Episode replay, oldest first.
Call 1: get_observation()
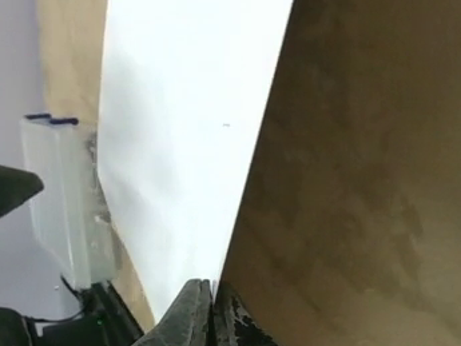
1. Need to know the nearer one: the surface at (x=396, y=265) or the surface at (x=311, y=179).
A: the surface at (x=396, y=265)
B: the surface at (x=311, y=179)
A
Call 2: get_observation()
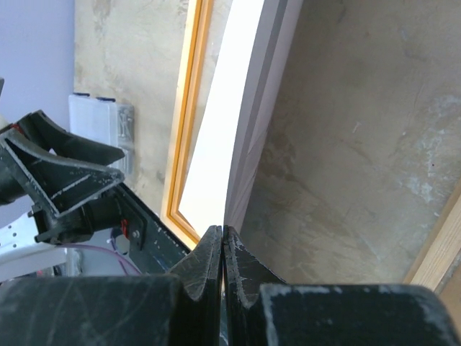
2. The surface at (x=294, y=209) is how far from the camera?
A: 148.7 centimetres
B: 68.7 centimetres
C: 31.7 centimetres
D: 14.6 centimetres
C
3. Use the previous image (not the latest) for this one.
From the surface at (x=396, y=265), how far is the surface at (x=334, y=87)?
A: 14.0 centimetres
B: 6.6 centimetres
B
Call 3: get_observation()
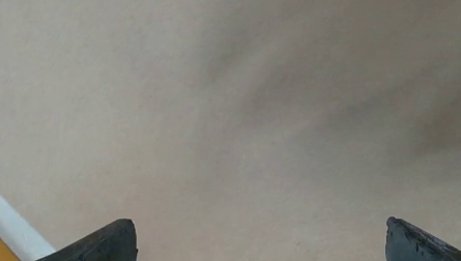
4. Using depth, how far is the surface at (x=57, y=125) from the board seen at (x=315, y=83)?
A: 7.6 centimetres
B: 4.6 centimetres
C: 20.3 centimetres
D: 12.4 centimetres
D
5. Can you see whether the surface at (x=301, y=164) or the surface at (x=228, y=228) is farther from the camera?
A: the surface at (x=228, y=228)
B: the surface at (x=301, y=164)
A
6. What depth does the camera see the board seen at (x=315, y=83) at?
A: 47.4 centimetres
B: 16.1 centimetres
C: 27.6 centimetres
B
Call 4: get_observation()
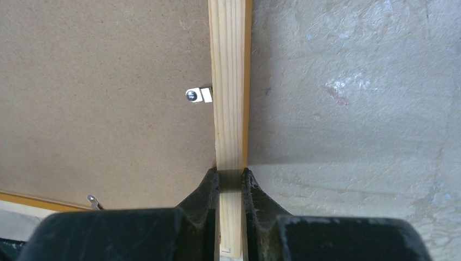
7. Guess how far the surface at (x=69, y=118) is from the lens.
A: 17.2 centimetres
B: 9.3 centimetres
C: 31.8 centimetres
A
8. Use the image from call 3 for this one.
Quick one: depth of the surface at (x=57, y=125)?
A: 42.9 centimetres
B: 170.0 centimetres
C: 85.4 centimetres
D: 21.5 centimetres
D
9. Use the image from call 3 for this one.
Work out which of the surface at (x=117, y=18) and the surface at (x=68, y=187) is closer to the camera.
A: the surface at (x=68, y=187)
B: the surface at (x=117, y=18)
B
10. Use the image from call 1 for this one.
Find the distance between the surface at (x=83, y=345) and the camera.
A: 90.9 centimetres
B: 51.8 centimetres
B
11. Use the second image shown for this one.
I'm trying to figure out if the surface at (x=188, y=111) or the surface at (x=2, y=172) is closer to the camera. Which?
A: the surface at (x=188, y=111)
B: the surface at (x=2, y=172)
B
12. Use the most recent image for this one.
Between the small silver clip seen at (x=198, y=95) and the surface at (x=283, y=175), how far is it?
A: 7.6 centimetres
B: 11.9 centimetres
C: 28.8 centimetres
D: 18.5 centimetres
A
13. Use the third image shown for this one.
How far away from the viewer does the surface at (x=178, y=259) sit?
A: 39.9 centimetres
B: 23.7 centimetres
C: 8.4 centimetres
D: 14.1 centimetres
B
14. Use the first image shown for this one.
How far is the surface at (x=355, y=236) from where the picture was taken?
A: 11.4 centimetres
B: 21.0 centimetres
B
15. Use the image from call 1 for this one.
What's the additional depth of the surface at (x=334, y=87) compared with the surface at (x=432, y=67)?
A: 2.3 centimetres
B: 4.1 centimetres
B
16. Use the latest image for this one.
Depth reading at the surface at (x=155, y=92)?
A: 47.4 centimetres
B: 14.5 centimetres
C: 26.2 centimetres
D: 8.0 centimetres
B
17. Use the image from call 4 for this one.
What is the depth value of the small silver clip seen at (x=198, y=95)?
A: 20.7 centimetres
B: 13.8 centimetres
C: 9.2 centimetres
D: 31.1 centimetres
B
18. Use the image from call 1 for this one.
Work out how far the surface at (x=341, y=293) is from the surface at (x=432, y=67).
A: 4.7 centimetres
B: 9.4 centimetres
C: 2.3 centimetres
B
